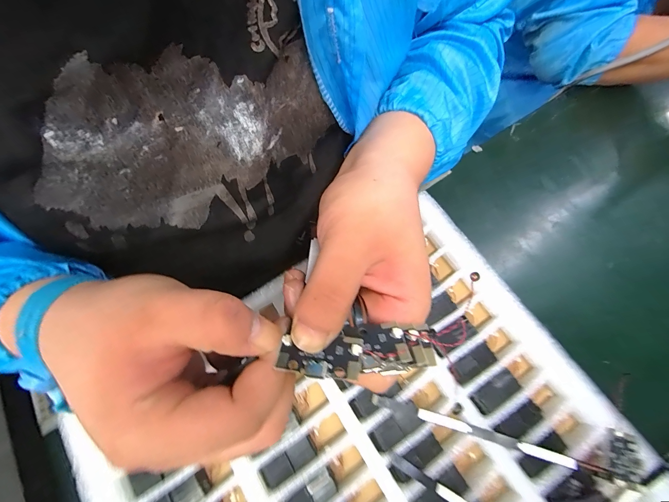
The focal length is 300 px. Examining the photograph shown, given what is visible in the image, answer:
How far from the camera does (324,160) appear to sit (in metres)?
0.23

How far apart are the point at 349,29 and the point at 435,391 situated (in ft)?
0.84

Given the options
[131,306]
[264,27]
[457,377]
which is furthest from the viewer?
[457,377]

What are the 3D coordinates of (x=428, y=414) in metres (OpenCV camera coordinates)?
(0.069, 0.120, 0.223)

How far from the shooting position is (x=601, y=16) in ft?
1.32

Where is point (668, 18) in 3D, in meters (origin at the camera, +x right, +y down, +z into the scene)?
(0.462, -0.321, 0.419)

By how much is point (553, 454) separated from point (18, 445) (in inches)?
17.06

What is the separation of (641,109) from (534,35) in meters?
0.21

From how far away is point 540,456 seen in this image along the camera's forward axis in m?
0.21

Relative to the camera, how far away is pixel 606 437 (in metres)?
0.23

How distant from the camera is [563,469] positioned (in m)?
0.21

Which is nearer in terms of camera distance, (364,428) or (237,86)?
(237,86)

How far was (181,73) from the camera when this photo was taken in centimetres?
15.4

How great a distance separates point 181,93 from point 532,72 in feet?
1.84

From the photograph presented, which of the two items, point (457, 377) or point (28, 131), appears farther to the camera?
point (457, 377)

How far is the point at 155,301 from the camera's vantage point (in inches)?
5.03

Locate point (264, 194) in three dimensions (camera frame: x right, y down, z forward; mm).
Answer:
(-52, -41, 222)

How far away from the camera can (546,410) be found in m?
0.23

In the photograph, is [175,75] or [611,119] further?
[611,119]

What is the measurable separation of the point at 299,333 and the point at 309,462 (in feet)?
0.46

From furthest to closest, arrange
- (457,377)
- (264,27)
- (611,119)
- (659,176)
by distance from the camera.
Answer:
(611,119) → (659,176) → (457,377) → (264,27)

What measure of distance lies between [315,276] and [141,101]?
0.418ft

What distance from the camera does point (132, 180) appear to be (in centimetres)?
18.0
